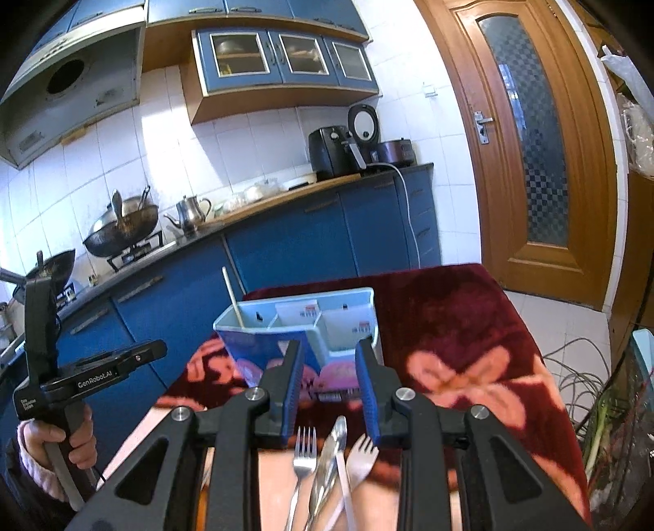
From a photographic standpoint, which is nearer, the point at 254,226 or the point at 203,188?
the point at 254,226

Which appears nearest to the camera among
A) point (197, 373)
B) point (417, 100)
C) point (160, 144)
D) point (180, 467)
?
point (180, 467)

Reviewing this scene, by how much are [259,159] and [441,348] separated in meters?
1.263

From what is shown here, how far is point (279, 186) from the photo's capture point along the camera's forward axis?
1.081 metres

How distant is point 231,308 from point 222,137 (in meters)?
1.119

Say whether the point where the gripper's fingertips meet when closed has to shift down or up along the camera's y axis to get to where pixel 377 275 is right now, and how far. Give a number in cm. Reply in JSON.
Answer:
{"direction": "up", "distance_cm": 5.4}

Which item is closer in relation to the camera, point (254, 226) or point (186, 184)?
point (254, 226)

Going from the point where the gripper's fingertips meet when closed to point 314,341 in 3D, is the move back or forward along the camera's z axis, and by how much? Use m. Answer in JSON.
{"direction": "forward", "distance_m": 0.105}

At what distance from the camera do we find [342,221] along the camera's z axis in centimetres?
95.5

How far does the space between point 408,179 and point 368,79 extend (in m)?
0.735

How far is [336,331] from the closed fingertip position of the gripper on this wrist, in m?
0.171

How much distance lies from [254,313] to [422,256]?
1256 mm

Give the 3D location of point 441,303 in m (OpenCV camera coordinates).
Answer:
(0.192, 0.033, 0.391)

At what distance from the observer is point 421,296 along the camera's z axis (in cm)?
42.9

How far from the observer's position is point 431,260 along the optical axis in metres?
1.468

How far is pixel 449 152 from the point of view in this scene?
1.168 metres

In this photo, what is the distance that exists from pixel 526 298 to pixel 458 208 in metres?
0.682

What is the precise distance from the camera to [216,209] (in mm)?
1023

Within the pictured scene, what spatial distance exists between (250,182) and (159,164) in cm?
49.3

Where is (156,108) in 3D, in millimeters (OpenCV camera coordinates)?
(-825, -847, 767)

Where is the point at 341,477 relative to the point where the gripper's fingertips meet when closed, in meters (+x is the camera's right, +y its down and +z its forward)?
(0.011, 0.139, 0.048)

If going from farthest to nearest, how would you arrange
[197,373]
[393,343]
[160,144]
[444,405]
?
[160,144] > [197,373] > [393,343] > [444,405]

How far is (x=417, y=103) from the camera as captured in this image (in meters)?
1.124

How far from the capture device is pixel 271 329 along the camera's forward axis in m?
0.240

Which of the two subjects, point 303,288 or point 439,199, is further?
point 439,199

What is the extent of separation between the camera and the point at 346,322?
0.291m

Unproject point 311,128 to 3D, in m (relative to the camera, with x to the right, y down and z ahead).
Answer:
(-0.101, -0.949, 1.326)
